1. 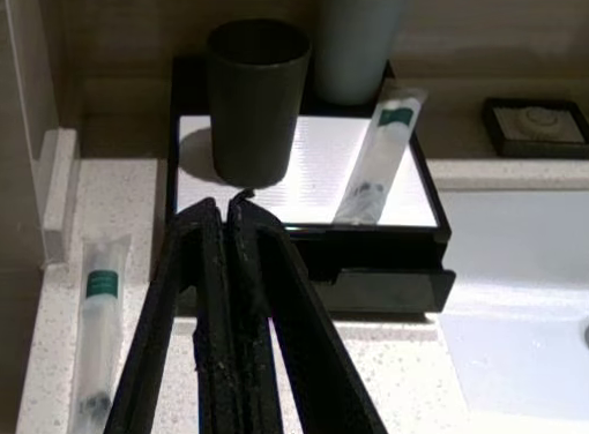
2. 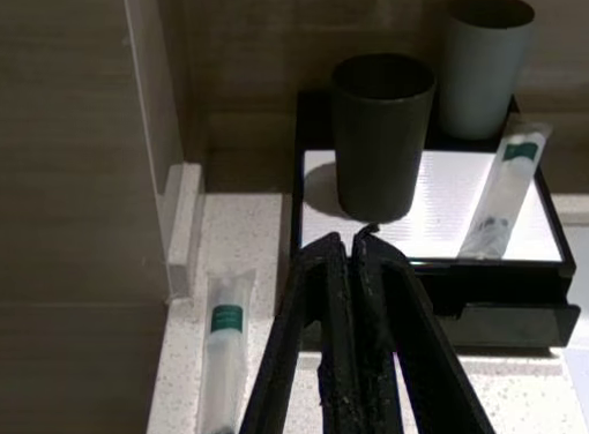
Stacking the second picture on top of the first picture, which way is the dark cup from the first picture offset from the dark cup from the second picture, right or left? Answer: left
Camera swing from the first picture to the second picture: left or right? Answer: left
